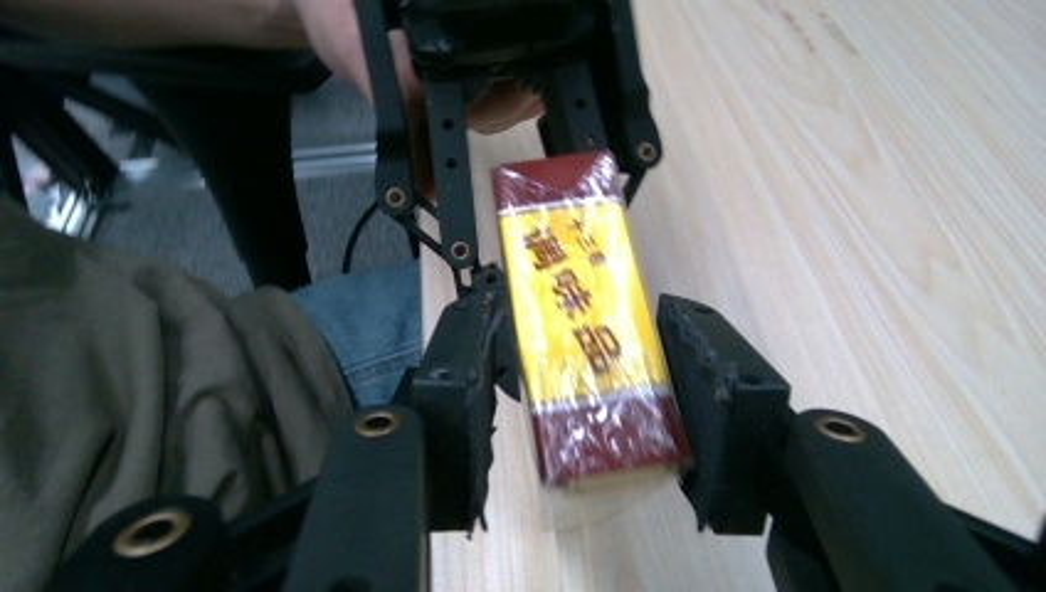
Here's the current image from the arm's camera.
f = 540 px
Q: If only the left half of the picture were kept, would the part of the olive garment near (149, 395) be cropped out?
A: No
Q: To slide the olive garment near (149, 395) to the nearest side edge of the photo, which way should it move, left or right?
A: Left
